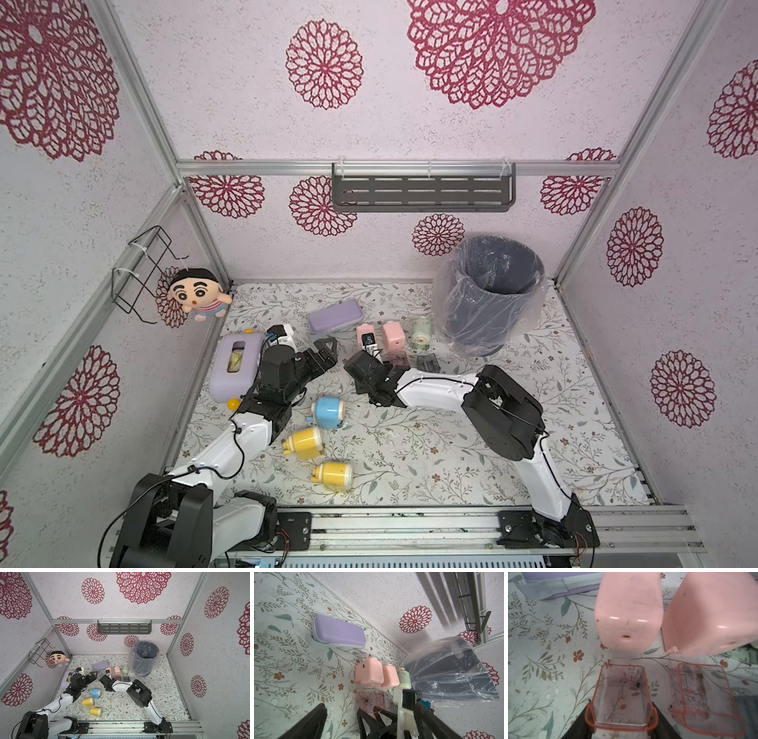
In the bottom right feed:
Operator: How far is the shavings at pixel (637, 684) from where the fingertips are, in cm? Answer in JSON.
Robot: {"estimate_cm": 4.5}
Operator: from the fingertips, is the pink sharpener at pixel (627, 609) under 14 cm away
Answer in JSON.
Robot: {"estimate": true}
